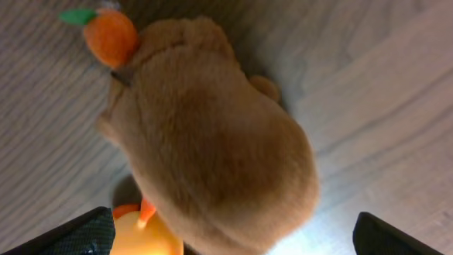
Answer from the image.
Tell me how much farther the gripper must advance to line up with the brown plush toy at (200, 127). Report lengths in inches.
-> 0.6 inches.
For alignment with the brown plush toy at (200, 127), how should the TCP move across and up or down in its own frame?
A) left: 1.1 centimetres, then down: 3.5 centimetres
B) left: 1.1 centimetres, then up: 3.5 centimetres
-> B
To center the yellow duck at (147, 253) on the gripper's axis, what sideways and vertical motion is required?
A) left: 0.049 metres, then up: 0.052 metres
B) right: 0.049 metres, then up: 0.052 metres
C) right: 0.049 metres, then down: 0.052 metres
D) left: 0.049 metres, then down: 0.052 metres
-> D
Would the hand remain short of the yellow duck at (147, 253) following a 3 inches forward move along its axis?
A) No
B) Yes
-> A
